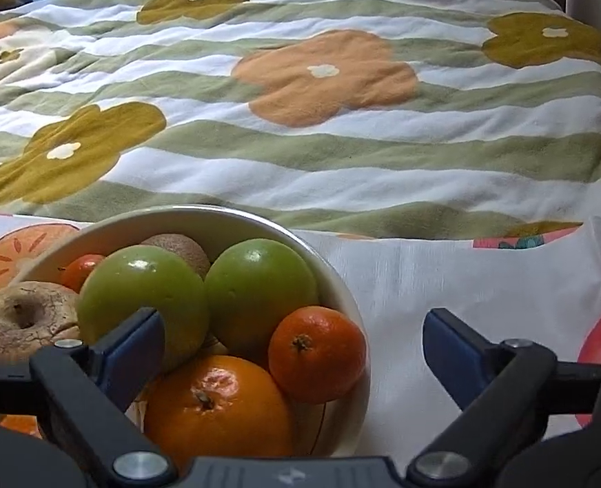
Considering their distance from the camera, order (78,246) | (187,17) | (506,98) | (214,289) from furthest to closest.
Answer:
(187,17)
(506,98)
(78,246)
(214,289)

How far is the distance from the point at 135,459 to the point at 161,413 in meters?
0.130

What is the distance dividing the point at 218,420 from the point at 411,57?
2.404 ft

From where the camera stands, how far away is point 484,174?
576 millimetres

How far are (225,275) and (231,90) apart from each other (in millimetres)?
584

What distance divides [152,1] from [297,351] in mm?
1096

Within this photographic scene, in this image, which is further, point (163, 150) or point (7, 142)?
point (7, 142)

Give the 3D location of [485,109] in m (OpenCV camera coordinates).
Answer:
(0.259, -0.182, 0.666)

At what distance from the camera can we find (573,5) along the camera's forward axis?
1078 mm

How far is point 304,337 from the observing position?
0.194 m

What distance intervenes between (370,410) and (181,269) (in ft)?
0.356

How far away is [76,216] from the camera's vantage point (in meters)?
0.589

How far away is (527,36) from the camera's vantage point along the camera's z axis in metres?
0.780

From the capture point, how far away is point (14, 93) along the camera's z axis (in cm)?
87.1

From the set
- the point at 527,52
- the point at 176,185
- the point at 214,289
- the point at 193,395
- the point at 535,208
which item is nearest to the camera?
the point at 193,395

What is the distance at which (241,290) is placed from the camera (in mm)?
222

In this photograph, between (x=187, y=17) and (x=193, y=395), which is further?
(x=187, y=17)

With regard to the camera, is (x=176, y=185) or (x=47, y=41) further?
(x=47, y=41)

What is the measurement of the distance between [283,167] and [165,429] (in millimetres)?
485

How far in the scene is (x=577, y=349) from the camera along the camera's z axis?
22.6cm

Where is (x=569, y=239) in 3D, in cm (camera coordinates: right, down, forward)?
(15.2, 0.0, 26.3)

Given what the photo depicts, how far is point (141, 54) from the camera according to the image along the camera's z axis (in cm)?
88.2

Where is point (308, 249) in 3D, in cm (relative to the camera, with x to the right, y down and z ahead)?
(0.4, 0.3, 24.7)
